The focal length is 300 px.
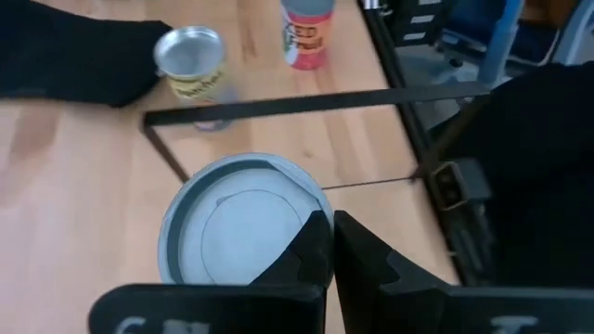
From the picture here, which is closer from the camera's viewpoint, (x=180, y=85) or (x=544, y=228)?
(x=180, y=85)

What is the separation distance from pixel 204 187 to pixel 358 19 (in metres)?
0.440

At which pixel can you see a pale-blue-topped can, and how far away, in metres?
(241, 227), 0.117 metres

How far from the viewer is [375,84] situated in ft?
1.334

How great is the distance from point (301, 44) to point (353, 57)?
0.091 metres

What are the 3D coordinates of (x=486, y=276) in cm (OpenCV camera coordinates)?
(18.8, 10.6, 29.9)

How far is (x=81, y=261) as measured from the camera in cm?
29.9

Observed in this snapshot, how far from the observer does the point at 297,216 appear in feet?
0.387

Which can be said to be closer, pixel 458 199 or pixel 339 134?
pixel 458 199

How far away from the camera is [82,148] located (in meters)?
0.353

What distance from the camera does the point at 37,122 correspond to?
1.204 ft

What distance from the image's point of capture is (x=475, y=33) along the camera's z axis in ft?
2.865

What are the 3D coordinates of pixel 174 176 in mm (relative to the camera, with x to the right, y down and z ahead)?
(-143, 7, 341)

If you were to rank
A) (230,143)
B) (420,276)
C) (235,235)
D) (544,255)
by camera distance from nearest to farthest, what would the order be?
(420,276)
(235,235)
(230,143)
(544,255)

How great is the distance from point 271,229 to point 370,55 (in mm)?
383

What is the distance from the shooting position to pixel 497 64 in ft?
2.785

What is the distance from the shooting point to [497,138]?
55.2 cm

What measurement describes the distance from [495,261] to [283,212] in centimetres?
28.5
